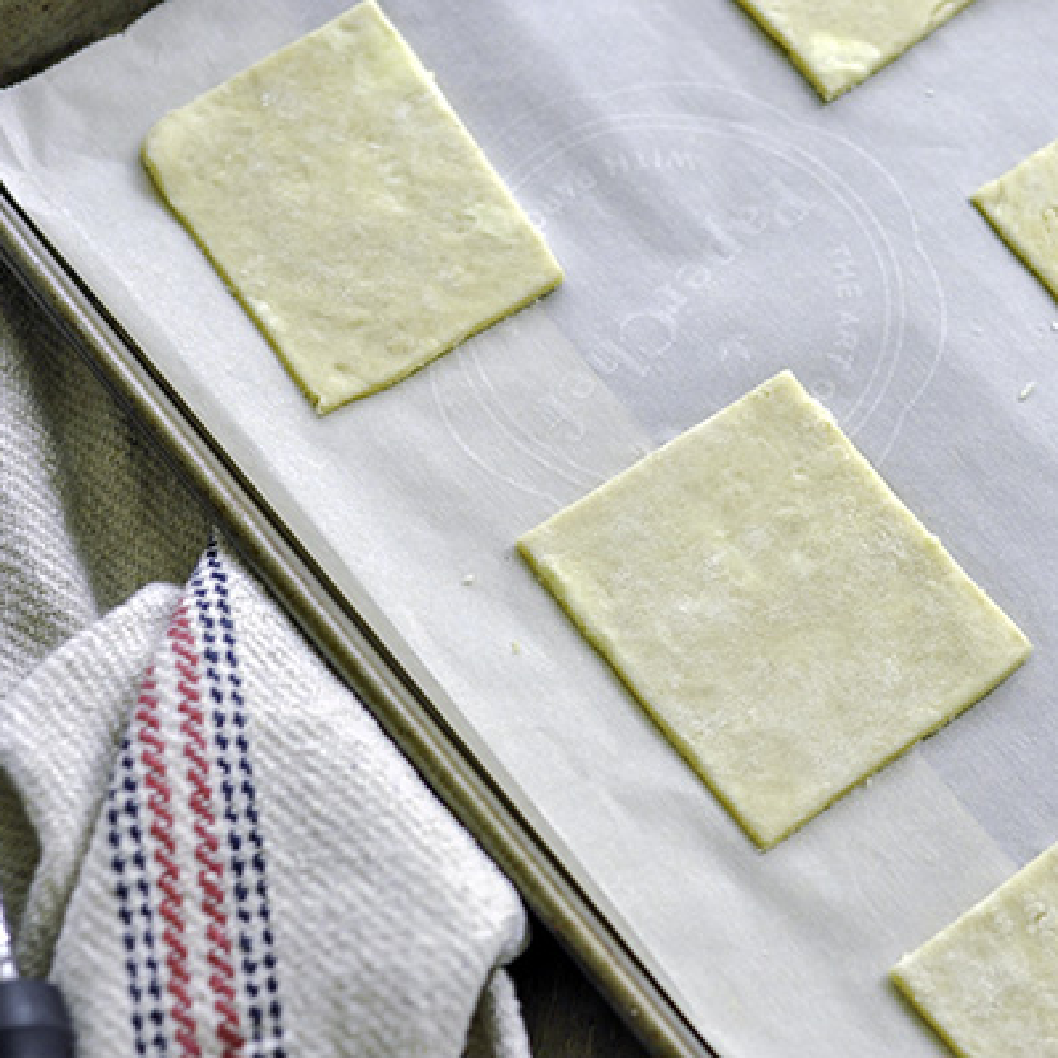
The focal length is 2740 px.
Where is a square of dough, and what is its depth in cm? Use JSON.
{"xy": [772, 605], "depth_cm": 52.0}
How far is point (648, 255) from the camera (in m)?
0.548
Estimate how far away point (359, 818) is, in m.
0.487
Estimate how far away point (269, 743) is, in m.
0.492
